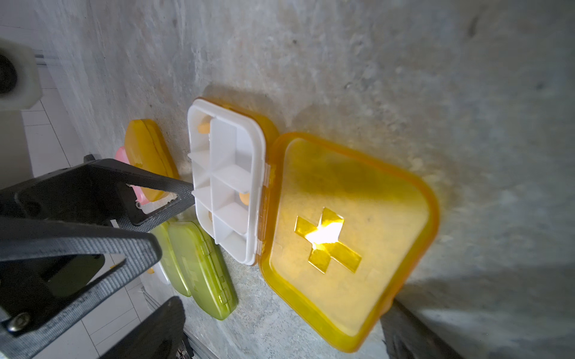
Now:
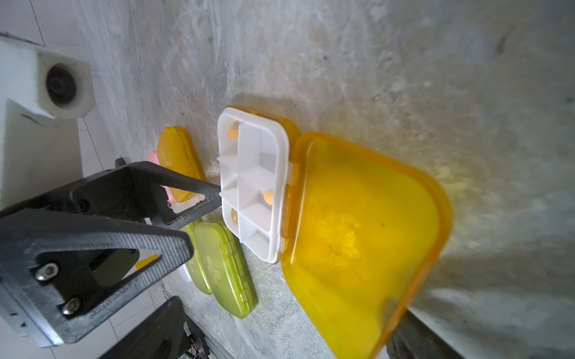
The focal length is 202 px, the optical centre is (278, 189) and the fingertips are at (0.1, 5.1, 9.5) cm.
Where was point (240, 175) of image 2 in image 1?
[213, 175]
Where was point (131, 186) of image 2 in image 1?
[93, 185]
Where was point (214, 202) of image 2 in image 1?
[187, 201]
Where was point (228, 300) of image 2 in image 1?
[207, 302]
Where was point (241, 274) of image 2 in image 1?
[219, 275]
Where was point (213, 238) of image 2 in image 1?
[188, 239]
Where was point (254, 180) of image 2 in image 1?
[228, 181]
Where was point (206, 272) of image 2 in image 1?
[183, 274]
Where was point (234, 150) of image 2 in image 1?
[206, 146]
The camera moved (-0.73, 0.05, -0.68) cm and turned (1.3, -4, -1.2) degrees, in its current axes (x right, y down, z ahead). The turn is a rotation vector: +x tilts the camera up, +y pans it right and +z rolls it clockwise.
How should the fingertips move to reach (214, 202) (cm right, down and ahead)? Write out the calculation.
In image 1: (187, 201)
Lens distortion: small
Corrected for the turn = (187, 201) rotated by (-1.3, 4, 1.2) degrees = (203, 203)
Parallax in x = 203 - 214 = -11 px
Pixels from centre = 203 - 278 = -75 px
Depth = (focal length × move right - pixels from centre × move ahead) / parallax = (202 × (-0.73) - (-75) × (-0.68)) / (-11) = (-147.46 - 51) / (-11) = -198.46 / (-11) = 18.0 cm
Right of the camera = (x - centre x) × depth / focal length = (214 - 278) × 18.0 / 202 = -5.7 cm
Down from the camera = (y - centre y) × depth / focal length = (202 - 189) × 18.0 / 202 = 1.2 cm
From the fingertips = (right, down, depth) - fingertips = (-5.7, 1.2, 18.0) - (0.1, 5.1, 9.5) = (-5.8, -3.9, 8.5) cm
Is that point where the fingertips would close? no
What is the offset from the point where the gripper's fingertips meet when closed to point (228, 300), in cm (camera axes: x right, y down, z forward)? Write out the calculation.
In image 1: (207, 302)
Lens distortion: small
Corrected for the turn = (207, 302) rotated by (-1.3, 4, 1.2) degrees = (219, 304)
Parallax in x = 219 - 228 = -9 px, too small to triangulate
Estimated depth ≈ 21.1 cm
Right of the camera ≈ -5.2 cm
Down from the camera ≈ 10.8 cm
From the fingertips = (right, down, depth) - fingertips = (-5.2, 10.8, 21.1) - (0.1, 5.1, 9.5) = (-5.3, 5.7, 11.6) cm
Is that point where the fingertips would close? no
